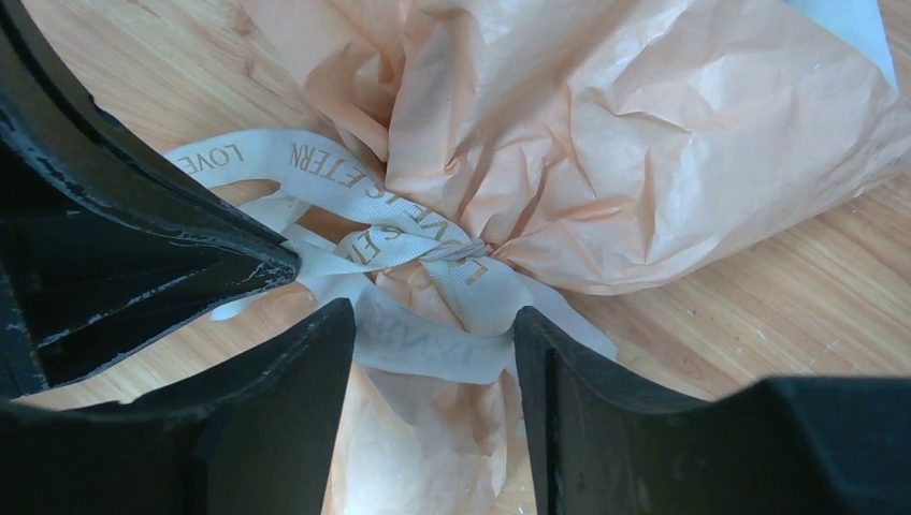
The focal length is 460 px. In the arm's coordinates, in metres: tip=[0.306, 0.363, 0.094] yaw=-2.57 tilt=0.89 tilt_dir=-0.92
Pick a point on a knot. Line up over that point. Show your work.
Knot: at (450, 251)
Going straight down, the gripper lands at: (434, 308)
Error right in the picture ≈ 0.005 m
Error up in the picture ≈ 0.019 m
Picture right, in the arm's axes = (cos(yaw), sin(yaw)) = (cos(-2.57), sin(-2.57)) = (-0.841, -0.541)
Picture up, in the arm's axes = (-sin(yaw), cos(yaw)) = (0.541, -0.841)
Move = error right * picture right + error up * picture up = 0.005 * (-0.841, -0.541) + 0.019 * (0.541, -0.841) = (0.006, -0.019) m
Goal = tip + move = (0.306, 0.363) + (0.006, -0.019) = (0.312, 0.344) m
Length of the move = sqrt(0.006^2 + (-0.019)^2) = 0.01992 m
Already lined up (within 0.02 m)? 0.01992 < 0.02, so yes
